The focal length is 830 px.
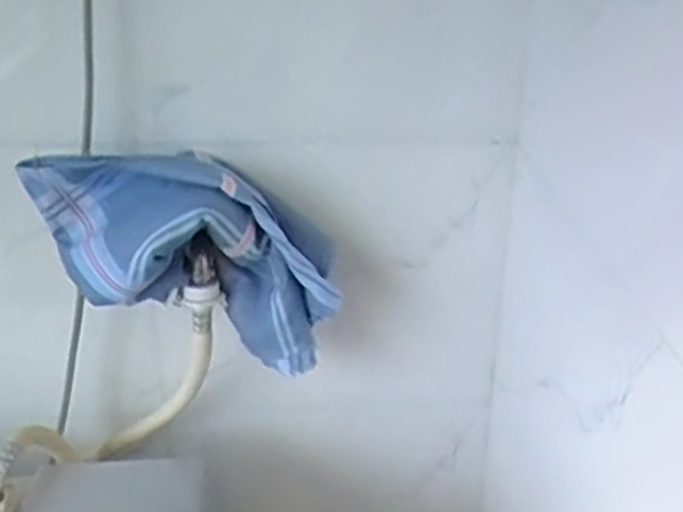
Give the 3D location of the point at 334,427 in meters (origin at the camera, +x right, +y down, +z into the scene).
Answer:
(-0.008, 0.188, 0.908)

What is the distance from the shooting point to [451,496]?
0.955 m

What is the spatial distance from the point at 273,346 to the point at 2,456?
0.261m

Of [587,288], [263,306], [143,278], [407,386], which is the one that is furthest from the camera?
[407,386]

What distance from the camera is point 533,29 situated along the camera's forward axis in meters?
0.719

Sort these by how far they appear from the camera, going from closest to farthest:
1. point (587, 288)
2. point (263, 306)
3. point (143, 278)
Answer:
point (587, 288)
point (143, 278)
point (263, 306)

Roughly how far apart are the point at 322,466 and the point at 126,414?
0.728 ft

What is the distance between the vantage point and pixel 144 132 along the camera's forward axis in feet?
2.539

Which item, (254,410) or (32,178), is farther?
(254,410)

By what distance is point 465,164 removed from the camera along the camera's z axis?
0.808 metres

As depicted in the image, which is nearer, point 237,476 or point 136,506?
point 136,506

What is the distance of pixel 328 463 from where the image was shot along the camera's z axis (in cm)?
93.4

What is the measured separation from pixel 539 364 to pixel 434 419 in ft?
0.707

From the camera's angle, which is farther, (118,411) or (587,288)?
(118,411)

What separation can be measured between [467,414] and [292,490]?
0.224 meters

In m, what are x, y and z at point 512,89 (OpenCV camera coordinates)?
(0.163, -0.158, 0.779)

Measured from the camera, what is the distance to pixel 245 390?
887 millimetres

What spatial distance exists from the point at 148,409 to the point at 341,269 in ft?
0.875

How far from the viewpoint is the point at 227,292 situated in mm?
754

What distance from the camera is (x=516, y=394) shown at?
77.8 centimetres

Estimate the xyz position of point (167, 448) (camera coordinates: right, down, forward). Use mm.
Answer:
(-192, 213, 923)

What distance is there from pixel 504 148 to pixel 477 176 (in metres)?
0.040

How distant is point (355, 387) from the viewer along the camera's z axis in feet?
2.871
